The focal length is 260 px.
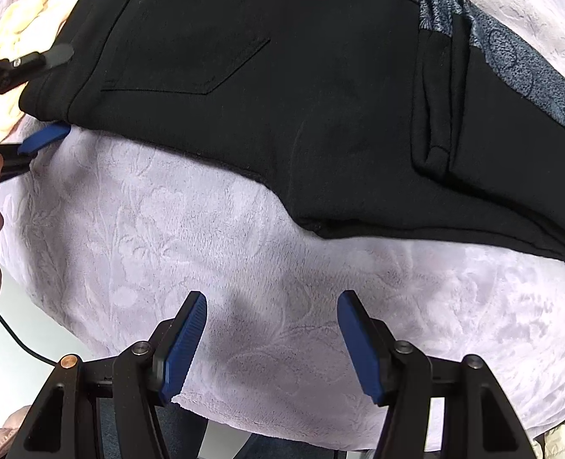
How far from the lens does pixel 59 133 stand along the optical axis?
170 millimetres

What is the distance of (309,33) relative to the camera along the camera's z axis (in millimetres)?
140

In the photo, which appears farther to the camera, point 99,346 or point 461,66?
point 99,346

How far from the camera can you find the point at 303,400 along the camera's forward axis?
16.9cm

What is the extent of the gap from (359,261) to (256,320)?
77 millimetres

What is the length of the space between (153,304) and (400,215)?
184 mm

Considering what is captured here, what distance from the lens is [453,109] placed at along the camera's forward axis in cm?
12.8

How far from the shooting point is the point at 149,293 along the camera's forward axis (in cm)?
18.0

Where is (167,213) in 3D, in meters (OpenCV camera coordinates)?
(-0.081, -0.011, 0.172)

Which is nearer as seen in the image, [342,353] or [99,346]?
[342,353]

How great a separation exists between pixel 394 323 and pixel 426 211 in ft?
0.243

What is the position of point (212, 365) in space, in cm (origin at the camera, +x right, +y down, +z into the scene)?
(-5.2, 10.3, 17.4)

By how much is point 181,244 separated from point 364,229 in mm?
121

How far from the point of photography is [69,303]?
19.6cm

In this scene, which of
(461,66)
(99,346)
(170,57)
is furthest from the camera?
(99,346)

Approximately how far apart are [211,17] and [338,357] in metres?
0.263

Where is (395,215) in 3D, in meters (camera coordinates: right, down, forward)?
(0.063, -0.008, 0.137)

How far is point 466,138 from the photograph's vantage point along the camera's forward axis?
12.0 centimetres

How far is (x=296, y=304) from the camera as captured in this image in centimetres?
16.3

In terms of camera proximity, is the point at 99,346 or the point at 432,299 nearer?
the point at 432,299

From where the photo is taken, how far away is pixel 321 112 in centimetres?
14.5

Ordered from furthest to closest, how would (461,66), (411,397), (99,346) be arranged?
(99,346) > (461,66) > (411,397)

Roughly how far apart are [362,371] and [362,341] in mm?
11
